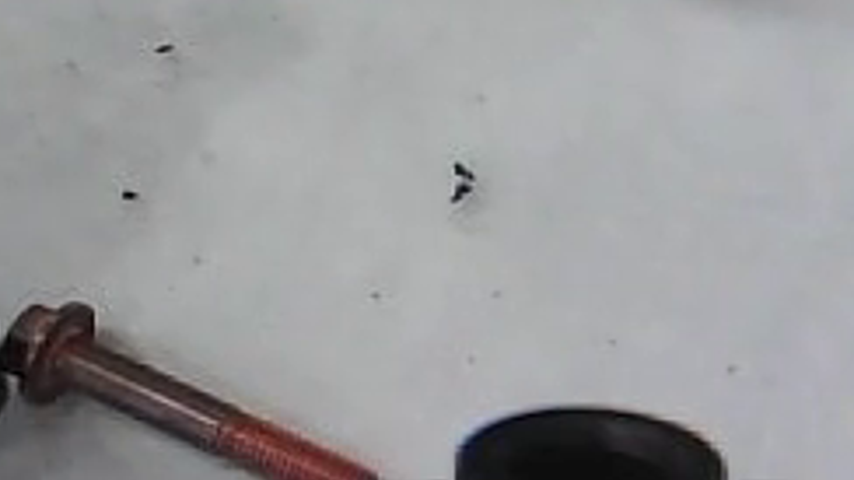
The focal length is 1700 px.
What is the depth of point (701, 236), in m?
0.322
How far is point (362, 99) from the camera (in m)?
0.343
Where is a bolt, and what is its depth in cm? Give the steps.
Pixel: (57, 352)
Endpoints: (8, 335), (344, 456)
Apparent size = sqrt((344 - 8)^2 + (456 - 335)^2) = 357 px
Actual size ≈ 7.0 cm
Depth = focal length * actual size / apparent size = 1700 * 7.0 / 357 = 33.3 cm
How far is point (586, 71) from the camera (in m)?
0.337
